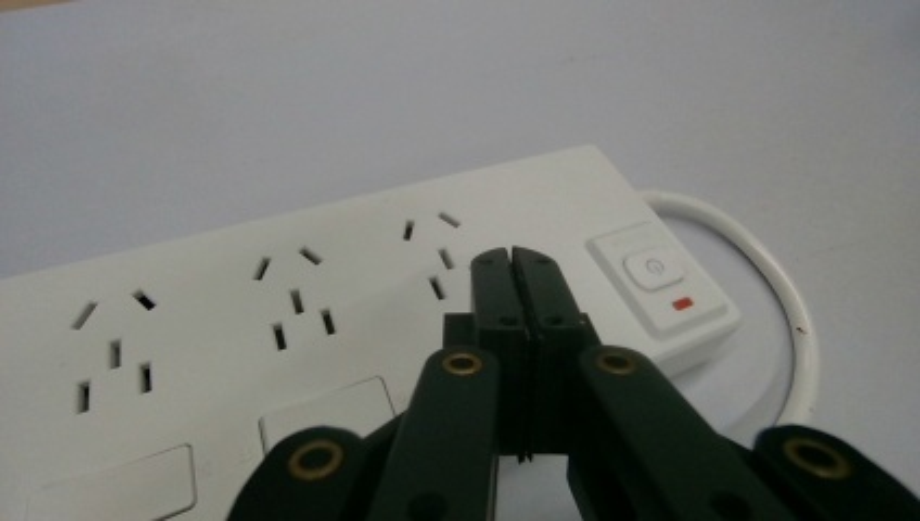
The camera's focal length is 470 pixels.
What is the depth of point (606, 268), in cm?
14.3
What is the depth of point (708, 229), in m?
0.19
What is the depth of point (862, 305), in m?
0.17
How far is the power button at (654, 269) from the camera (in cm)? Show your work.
True span ≈ 1.3 cm
Edges: (647, 249), (660, 287)
Span in the image = √((660 − 647)² + (287 − 249)²) = 40 px
Depth = focal length × true span / span in the image = 470 × 1.3 / 40 = 15.3 cm
